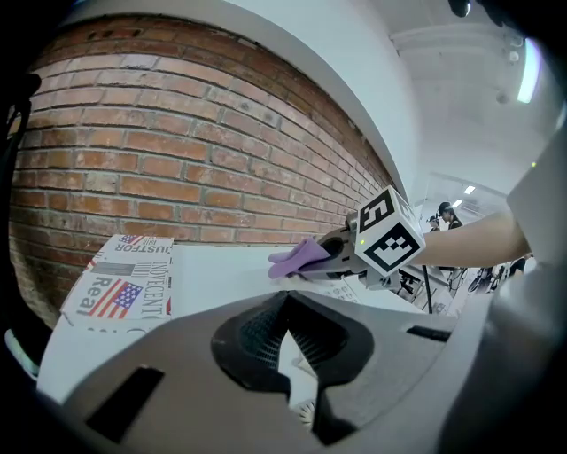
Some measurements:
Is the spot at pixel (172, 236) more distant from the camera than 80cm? no
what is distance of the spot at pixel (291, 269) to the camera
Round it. ~23cm
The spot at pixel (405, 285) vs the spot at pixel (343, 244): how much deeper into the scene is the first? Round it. ~163cm
